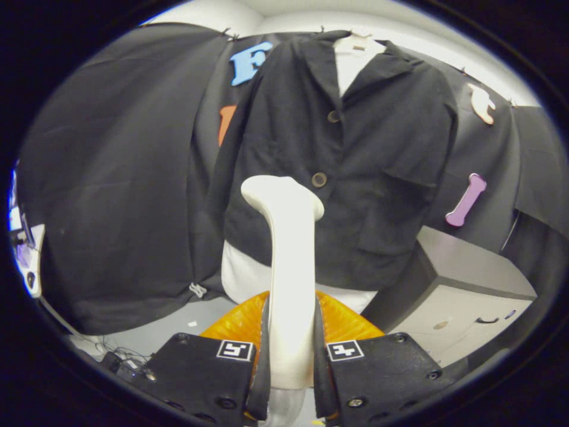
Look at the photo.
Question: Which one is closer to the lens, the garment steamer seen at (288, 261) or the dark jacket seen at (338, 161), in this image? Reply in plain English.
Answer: Of the garment steamer seen at (288, 261) and the dark jacket seen at (338, 161), the lower depth value goes to the garment steamer.

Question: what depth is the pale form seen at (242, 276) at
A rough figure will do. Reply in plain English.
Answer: In this image, the depth of the pale form seen at (242, 276) is roughly 39 cm.

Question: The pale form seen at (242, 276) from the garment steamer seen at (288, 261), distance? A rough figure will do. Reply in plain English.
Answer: From the pale form seen at (242, 276) to the garment steamer seen at (288, 261) it is 31 cm.

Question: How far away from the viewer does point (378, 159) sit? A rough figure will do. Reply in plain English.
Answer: The range from the camera to point (378, 159) is 27 cm.

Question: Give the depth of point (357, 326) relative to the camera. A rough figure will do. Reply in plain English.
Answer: Point (357, 326) sits 8 cm from the camera.

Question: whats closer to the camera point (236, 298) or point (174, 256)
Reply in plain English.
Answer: Comparing point (236, 298) with point (174, 256), the nearer to the camera is point (236, 298).

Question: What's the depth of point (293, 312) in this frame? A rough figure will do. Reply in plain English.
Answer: The range from the camera to point (293, 312) is 10 cm.

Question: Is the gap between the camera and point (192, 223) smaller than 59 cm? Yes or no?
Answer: no

